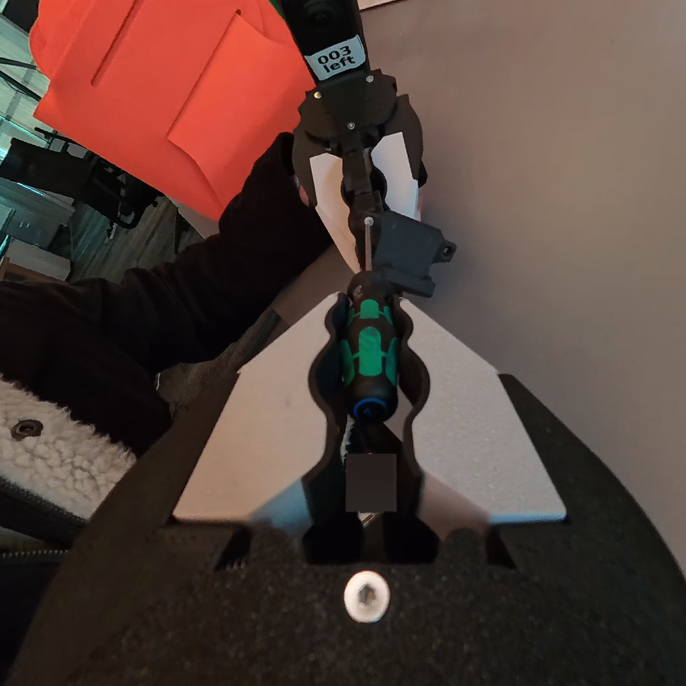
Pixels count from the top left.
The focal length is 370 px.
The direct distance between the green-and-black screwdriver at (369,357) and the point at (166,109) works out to 550 millimeters.
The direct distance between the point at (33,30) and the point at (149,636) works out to 985 millimeters.
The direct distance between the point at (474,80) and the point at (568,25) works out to 88 millimeters.
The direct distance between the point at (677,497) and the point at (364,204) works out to 229 millimeters.
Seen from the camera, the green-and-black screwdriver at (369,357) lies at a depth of 108 millimeters.
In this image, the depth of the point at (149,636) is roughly 49 millimeters.
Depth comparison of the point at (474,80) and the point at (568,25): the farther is the point at (474,80).
